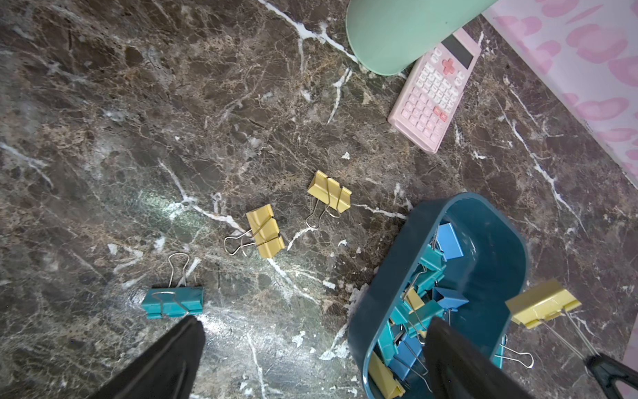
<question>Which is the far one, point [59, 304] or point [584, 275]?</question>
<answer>Point [584, 275], I'd say.</answer>
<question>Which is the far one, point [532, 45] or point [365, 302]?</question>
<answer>Point [532, 45], I'd say.</answer>
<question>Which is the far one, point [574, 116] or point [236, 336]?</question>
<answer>Point [574, 116], I'd say.</answer>
